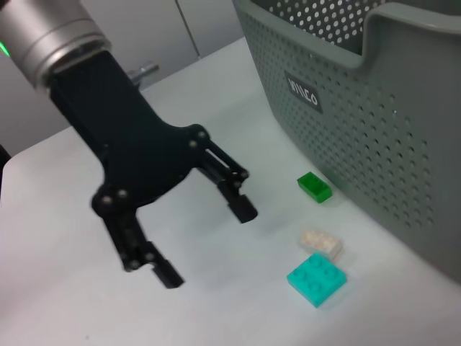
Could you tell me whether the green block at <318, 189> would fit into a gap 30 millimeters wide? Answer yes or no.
Yes.

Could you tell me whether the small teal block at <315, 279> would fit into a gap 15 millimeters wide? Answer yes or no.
No.

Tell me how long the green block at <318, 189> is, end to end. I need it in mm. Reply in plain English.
The true length of the green block at <318, 189>, not its pixel size, is 30 millimeters.

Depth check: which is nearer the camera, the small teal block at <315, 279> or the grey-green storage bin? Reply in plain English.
Checking the small teal block at <315, 279> against the grey-green storage bin, the one with less depth is the grey-green storage bin.

